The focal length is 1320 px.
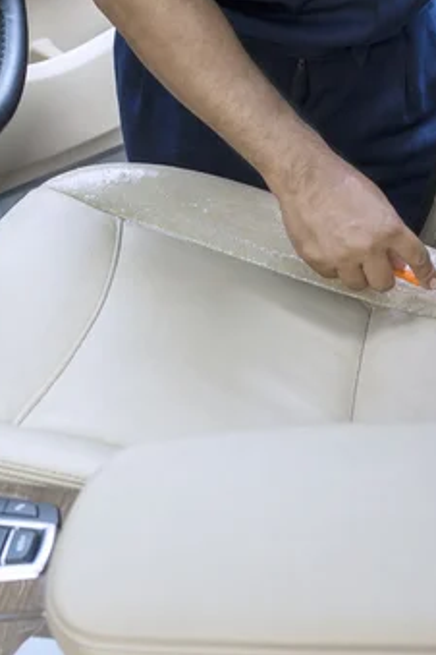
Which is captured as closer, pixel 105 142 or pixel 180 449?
pixel 180 449

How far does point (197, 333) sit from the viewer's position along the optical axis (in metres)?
1.06

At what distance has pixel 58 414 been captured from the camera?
38.6 inches

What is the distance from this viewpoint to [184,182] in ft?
3.96

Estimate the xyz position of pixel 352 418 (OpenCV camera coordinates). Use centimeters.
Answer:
(10, 7, 104)

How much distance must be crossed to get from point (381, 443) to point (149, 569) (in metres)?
0.15

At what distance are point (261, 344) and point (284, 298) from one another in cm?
7

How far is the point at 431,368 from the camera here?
1056 mm

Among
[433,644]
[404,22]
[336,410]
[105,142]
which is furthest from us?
[105,142]

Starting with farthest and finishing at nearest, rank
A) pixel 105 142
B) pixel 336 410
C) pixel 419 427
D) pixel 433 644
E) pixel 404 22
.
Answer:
1. pixel 105 142
2. pixel 404 22
3. pixel 336 410
4. pixel 419 427
5. pixel 433 644

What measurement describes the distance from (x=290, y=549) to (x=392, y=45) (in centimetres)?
80

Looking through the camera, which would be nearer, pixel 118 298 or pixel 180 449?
pixel 180 449

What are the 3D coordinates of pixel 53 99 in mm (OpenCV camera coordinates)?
(-232, -321, 1837)

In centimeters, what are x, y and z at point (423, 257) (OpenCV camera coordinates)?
(17, -6, 108)

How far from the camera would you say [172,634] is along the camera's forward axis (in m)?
0.64

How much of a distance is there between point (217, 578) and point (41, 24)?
1.36m

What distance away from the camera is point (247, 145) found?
1.12 metres

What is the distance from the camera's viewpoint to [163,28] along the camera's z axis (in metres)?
1.12

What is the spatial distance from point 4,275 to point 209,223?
0.19 meters

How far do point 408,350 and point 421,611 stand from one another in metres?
0.47

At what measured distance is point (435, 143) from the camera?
141 centimetres

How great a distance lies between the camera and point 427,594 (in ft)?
2.07
